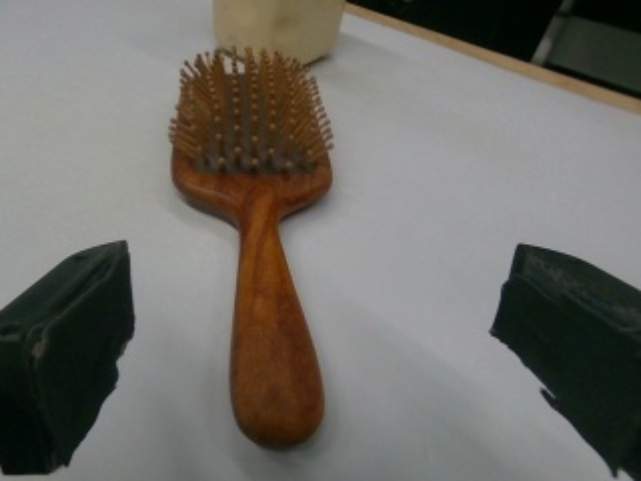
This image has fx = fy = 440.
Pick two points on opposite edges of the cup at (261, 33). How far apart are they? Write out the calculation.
Actual size ≈ 9.6 cm
Opposite edges: (215, 33), (337, 33)
Apparent size = 337 − 215 = 122 px
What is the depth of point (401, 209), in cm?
23.3
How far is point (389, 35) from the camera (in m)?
0.423
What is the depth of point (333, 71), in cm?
35.0
